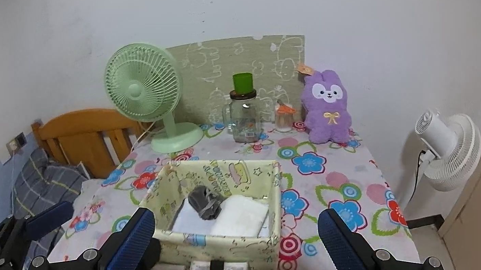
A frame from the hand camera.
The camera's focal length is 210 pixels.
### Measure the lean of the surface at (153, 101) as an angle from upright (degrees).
16

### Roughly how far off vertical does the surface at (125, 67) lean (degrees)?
8

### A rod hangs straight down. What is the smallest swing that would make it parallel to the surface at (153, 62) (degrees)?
13

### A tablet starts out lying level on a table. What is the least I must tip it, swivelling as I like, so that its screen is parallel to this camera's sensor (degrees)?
62

